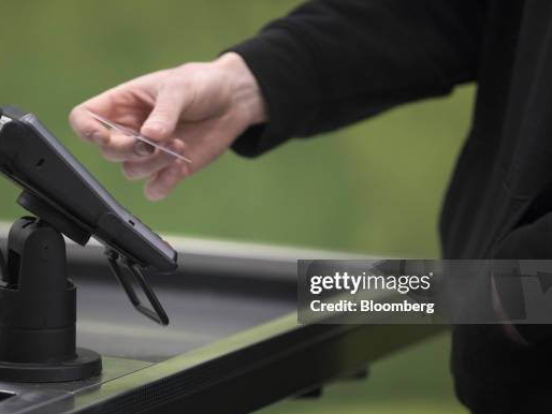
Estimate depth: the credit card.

4.4 ft

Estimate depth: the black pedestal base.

3.8 ft

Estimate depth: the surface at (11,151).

3.8 ft

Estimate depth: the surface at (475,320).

4.5 ft

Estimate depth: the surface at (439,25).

5.3 ft

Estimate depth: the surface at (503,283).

4.3 ft

